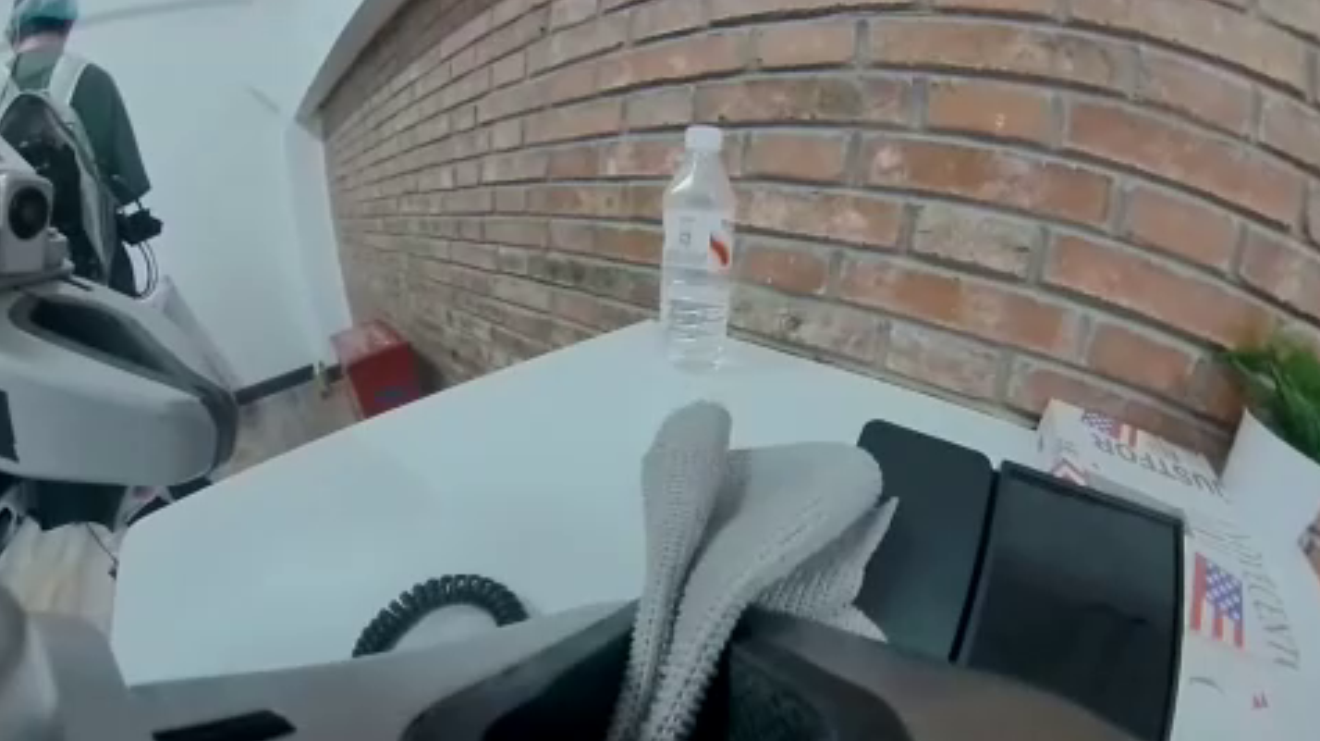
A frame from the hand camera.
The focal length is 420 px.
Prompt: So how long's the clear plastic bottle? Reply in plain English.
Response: Estimated 225mm.

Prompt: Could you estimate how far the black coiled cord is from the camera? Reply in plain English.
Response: 167mm, roughly.

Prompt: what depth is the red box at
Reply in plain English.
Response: It's 1096mm away.

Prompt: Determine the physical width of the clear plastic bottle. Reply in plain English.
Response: Something like 62mm.

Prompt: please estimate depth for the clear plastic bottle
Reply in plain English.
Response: 343mm.

